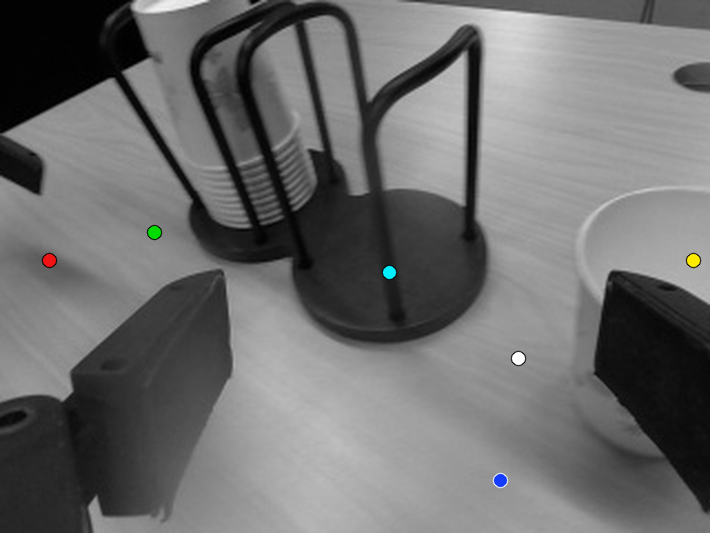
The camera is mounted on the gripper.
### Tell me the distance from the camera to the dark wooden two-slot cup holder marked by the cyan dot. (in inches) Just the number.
8.0

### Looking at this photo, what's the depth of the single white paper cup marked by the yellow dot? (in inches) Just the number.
6.8

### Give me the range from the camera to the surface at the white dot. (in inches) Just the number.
8.5

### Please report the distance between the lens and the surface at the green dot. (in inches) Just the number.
13.0

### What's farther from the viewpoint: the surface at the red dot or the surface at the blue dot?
surface at the red dot

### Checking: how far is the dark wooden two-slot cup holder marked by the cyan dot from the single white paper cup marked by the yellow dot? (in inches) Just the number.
4.5

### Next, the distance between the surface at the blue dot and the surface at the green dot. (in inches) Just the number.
10.4

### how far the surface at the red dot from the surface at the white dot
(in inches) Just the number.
11.9

